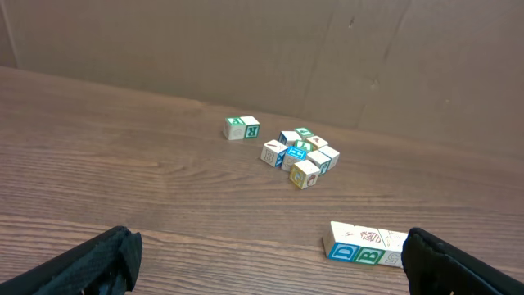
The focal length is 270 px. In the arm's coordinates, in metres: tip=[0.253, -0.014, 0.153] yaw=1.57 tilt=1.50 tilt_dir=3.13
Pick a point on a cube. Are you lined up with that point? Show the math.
Cube: at (304, 173)
Where the gripper would land if lowered vertically: below the picture
Error right in the picture ≈ 0.094 m
Error up in the picture ≈ 0.255 m
Picture right, in the arm's axes = (cos(yaw), sin(yaw)) = (cos(1.57), sin(1.57)) = (0.001, 1.000)
Picture up, in the arm's axes = (-sin(yaw), cos(yaw)) = (-1.000, 0.001)
Move = error right × picture right + error up × picture up = 0.094 × (0.001, 1.000) + 0.255 × (-1.000, 0.001) = (-0.255, 0.094) m
Target = tip + move = (0.253, -0.014) + (-0.255, 0.094) = (-0.002, 0.080) m
Distance to move = √((-0.255)² + 0.094²) = 0.272 m
Lined up (within 0.02 m)? 0.272 ≥ 0.02, so no
